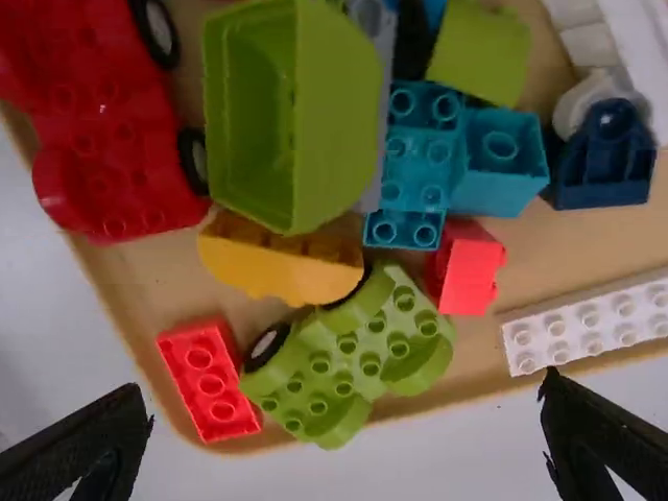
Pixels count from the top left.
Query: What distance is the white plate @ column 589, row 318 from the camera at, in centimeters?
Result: 19.5 centimeters
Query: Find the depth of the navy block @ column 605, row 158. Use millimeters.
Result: 142 millimeters
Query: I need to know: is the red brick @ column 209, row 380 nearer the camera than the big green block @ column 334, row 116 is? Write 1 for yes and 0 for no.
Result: 0
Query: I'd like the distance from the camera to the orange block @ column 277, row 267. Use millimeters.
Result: 159 millimeters
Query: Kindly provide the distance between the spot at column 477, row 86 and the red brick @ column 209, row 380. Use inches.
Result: 7.0 inches
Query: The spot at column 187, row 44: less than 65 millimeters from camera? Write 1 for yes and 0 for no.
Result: 0
